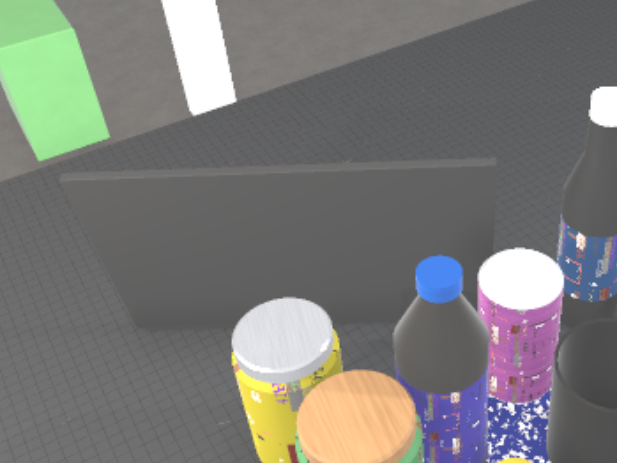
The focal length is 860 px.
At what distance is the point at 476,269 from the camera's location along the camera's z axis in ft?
2.359

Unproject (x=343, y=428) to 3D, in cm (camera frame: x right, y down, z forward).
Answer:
(2.4, 12.6, 55.9)

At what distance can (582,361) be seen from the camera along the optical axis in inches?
25.62

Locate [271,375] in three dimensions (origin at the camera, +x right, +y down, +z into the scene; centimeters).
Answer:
(-2.3, 9.8, 60.1)

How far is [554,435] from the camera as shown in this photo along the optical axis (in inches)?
24.85

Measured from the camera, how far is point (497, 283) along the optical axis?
25.19 inches

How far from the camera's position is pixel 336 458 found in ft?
1.782

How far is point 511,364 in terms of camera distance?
0.667 m

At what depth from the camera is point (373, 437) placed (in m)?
0.551

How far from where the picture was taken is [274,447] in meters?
0.656

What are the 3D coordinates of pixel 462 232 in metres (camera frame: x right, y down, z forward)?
(0.124, 0.001, 0.682)

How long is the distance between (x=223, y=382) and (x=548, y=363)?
279 mm

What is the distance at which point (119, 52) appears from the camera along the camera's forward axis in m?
2.706
